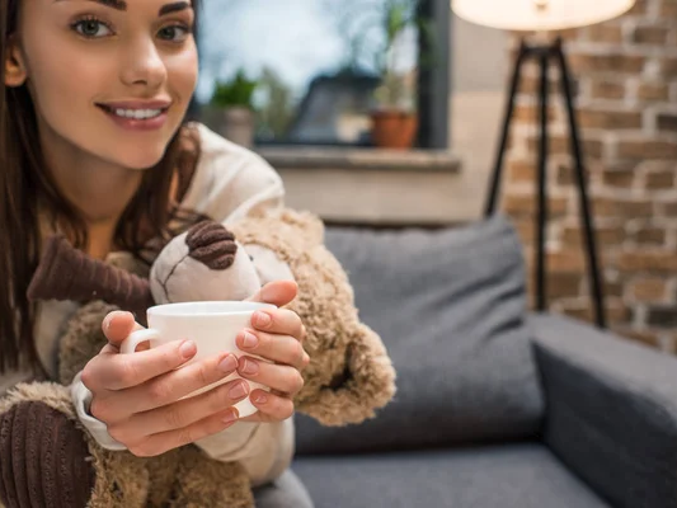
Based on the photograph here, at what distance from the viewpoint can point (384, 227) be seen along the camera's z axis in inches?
76.0

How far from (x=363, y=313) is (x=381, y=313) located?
0.06 m

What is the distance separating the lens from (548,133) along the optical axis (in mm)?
1831

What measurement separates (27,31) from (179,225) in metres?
0.27

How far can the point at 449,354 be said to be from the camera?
1.25 m

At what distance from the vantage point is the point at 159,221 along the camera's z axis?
2.76 ft

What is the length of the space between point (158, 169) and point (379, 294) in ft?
1.82

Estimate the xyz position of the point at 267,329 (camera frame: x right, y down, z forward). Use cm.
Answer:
(-6, 6, 58)

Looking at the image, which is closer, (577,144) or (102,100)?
(102,100)

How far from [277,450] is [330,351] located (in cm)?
22

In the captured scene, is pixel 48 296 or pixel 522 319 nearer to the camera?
pixel 48 296

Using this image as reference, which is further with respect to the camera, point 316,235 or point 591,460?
point 591,460

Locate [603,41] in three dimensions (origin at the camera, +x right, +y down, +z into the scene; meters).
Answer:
(0.73, -0.58, 1.87)

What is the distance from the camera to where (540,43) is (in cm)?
185

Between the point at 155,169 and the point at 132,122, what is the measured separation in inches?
5.3

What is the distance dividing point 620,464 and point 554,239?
1.01m

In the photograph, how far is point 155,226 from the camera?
84 centimetres

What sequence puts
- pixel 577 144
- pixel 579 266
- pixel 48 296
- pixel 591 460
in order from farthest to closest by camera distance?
pixel 579 266 > pixel 577 144 > pixel 591 460 > pixel 48 296

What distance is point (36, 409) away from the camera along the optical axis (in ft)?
2.08

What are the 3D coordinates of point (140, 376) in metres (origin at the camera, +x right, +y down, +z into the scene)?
(-0.16, 0.10, 0.54)

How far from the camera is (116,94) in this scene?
0.72m

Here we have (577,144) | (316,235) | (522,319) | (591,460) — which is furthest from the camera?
(577,144)

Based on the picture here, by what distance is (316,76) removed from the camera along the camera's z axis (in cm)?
210
